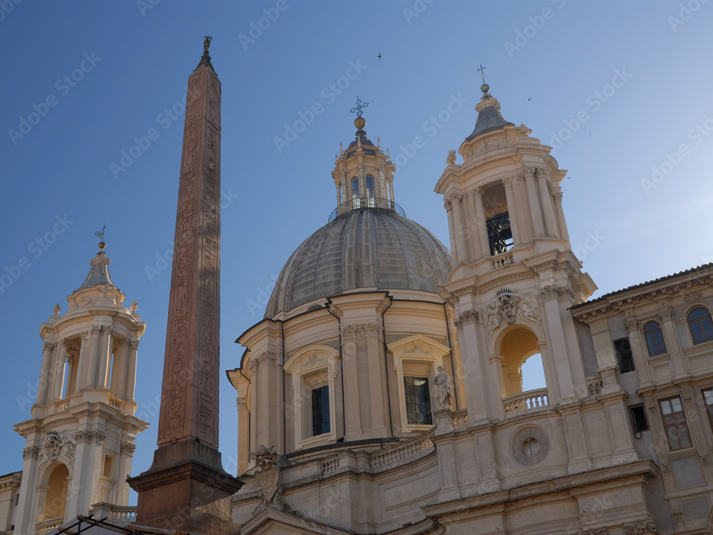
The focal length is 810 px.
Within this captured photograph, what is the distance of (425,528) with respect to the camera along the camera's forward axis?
1055 inches

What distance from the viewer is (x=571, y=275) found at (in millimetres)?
28069

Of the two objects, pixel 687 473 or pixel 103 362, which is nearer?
pixel 687 473

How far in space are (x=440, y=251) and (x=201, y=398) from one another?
92.6ft

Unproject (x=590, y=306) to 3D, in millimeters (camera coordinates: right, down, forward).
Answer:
(7641, 1280, 26301)

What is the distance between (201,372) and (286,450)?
72.7ft

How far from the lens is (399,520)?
1115 inches

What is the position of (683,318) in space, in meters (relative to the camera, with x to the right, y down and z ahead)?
(10.03, 1.57, 24.68)

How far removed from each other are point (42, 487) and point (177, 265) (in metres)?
25.2

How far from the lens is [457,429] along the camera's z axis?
26915mm

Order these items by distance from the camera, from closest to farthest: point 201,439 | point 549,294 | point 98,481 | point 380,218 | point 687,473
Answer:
1. point 201,439
2. point 687,473
3. point 549,294
4. point 98,481
5. point 380,218

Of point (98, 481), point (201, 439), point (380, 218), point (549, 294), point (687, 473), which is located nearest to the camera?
point (201, 439)

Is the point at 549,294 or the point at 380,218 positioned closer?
the point at 549,294

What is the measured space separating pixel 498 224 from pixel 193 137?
1833 cm

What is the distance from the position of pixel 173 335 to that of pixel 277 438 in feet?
72.0

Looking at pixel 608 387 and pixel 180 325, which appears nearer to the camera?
pixel 180 325

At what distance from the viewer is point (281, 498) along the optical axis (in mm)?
30223

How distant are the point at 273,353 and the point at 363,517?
1077cm

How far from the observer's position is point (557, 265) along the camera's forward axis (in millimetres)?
27763

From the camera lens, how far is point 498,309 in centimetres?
2833

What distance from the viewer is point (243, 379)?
41.4 m

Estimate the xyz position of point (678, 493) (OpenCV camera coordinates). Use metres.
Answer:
(9.00, 6.31, 22.49)

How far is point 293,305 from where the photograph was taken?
39.0m
